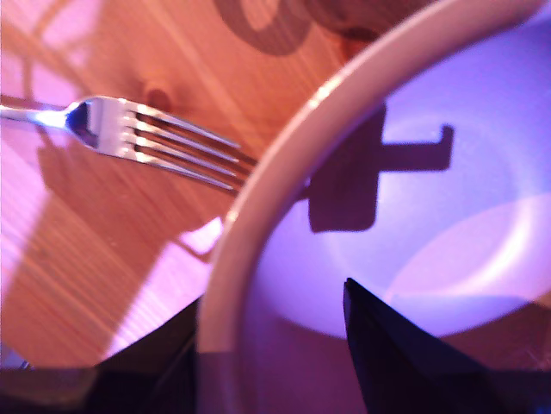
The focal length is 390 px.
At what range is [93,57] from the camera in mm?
169

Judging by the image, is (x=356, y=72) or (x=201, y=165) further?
(x=201, y=165)

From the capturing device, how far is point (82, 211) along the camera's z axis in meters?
0.193

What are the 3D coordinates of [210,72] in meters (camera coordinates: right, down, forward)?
(-0.031, -0.059, 0.173)

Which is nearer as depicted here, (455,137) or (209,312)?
(209,312)

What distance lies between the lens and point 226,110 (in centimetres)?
17.9

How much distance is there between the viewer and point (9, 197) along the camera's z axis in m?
0.189

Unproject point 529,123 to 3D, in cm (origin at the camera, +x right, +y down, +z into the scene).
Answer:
(10.9, -3.7, 17.3)

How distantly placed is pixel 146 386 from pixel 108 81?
0.144m

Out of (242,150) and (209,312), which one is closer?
(209,312)

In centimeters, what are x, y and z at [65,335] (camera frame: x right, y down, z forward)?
(-11.8, 7.1, 21.7)

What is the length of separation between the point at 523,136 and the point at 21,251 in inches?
9.74

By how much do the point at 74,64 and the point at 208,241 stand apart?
0.328 ft

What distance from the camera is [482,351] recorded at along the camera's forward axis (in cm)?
21.7

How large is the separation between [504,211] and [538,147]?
35mm

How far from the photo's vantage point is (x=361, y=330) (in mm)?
111

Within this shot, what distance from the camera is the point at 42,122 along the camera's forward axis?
6.91 inches

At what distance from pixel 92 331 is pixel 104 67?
0.140 metres

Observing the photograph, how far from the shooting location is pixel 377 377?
0.100 meters

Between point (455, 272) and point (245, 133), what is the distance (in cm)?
13.2

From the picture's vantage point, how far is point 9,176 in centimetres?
18.6
